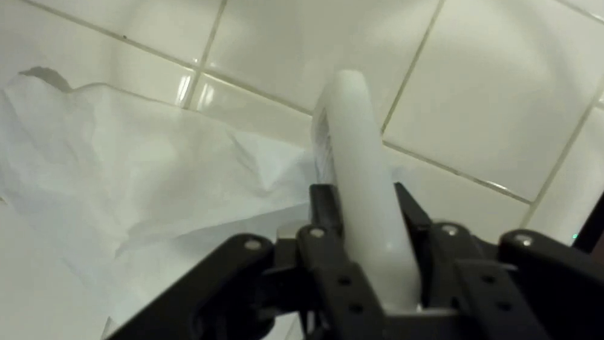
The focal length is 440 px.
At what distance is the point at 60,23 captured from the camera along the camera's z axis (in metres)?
0.232

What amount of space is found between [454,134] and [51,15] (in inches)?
9.33

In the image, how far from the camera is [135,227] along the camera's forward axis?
0.829 feet

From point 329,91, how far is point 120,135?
4.79 inches

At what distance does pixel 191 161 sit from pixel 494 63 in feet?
0.602

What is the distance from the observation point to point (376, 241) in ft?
0.451

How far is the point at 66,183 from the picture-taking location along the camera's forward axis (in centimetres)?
24.5

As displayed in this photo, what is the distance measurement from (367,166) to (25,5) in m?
0.204

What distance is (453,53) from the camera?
0.258 metres

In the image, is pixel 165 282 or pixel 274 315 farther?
pixel 165 282

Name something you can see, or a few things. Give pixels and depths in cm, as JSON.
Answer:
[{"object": "glue", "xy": [366, 169], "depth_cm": 15.9}]

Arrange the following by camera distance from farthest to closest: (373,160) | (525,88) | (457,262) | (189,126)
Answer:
1. (525,88)
2. (189,126)
3. (373,160)
4. (457,262)

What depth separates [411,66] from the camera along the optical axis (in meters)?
0.257

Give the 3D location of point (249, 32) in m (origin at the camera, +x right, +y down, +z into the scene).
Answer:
(-0.029, -0.076, 0.243)

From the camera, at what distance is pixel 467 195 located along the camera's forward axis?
27.8cm

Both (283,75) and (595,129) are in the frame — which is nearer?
(283,75)

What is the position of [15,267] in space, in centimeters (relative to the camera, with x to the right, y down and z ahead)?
(-17.2, 5.8, 25.9)

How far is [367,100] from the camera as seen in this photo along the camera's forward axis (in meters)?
0.188
